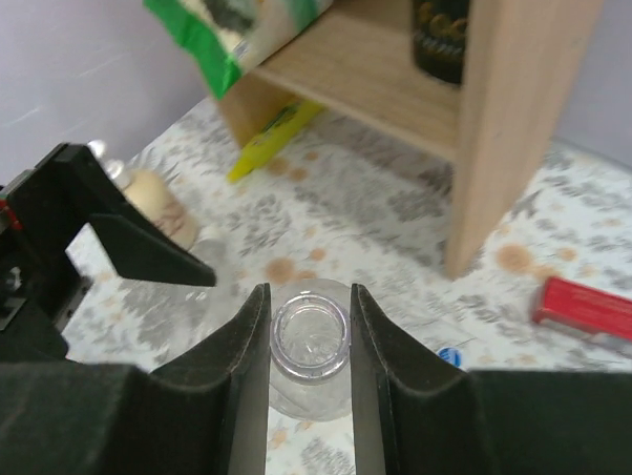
> For this image, is the camera closer to the spot at pixel x=113, y=18 or not, when compared with the spot at pixel x=319, y=438?
No
> Straight-line distance, the spot at pixel x=319, y=438 to the spot at pixel x=421, y=245 (cm)? Round it.
25 cm
> Is the distance from the camera to the spot at pixel x=369, y=455 greater than the distance to the spot at pixel x=220, y=213?
No
> Is the spot at pixel x=464, y=341 set back farther from the camera than the spot at pixel x=421, y=245?
No
> Can you measure the spot at pixel x=464, y=341 to the spot at pixel x=113, y=18 (cm)? Round it.
67 cm
> Depth reading at the spot at pixel x=177, y=240 (cm)? Round it.
56 cm
